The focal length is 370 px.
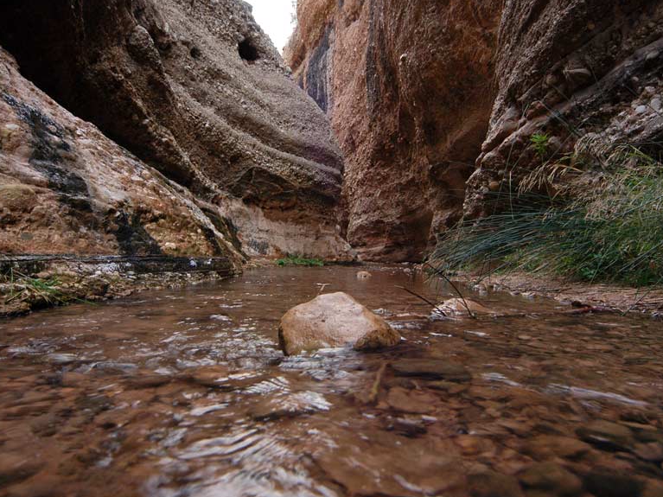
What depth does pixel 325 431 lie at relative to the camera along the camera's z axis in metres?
0.65

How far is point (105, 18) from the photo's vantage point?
437 cm

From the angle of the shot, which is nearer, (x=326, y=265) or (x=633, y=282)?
(x=633, y=282)

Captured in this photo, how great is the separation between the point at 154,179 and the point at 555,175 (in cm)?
391

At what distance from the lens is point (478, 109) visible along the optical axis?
6.84m

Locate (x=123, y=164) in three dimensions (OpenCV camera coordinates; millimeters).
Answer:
(-1826, -737, 3349)

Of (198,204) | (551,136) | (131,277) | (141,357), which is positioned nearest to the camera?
(141,357)

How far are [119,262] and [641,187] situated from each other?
3.40m

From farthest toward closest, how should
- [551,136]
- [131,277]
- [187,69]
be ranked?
[187,69]
[551,136]
[131,277]

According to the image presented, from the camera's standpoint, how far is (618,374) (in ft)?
2.83

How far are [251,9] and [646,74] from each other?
11.0m

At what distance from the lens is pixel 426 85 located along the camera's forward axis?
7.19 meters

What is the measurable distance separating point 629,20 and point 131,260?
4521 millimetres

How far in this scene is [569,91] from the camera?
3.54m

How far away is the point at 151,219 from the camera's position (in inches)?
123

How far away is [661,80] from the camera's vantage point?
8.78 feet

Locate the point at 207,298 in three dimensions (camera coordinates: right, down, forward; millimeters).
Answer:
(-737, 301, 2228)

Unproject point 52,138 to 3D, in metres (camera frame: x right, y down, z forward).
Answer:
(-1.94, -0.77, 2.69)

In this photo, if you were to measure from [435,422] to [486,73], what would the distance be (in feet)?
23.2

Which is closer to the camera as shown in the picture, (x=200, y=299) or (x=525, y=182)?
(x=200, y=299)

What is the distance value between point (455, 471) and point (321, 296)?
87 centimetres

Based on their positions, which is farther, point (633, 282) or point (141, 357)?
point (633, 282)

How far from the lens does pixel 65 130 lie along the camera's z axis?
2.94 m
